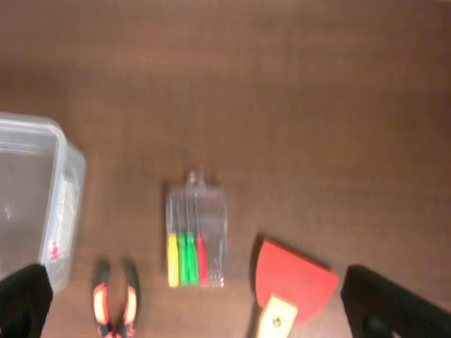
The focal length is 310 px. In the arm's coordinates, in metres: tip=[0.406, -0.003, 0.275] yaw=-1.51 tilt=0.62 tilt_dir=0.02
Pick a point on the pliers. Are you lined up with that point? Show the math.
Pliers: at (101, 299)
Going straight down, the gripper lands at: (189, 239)
Offset right in the image ≈ -0.100 m
Offset up in the image ≈ -0.068 m
Image right, in the arm's axes = (cos(yaw), sin(yaw)) = (cos(-1.51), sin(-1.51)) = (0.061, -0.998)
Image up, in the arm's axes = (-sin(yaw), cos(yaw)) = (0.998, 0.061)
Move = offset right * image right + offset up * image up = -0.100 * (0.061, -0.998) + (-0.068) * (0.998, 0.061) = (-0.074, 0.096) m
Target = tip + move = (0.406, -0.003) + (-0.074, 0.096) = (0.332, 0.093) m
Distance to move = sqrt((-0.074)^2 + 0.096^2) = 0.121 m
Lined up (within 0.02 m)? 0.121 >= 0.02, so no
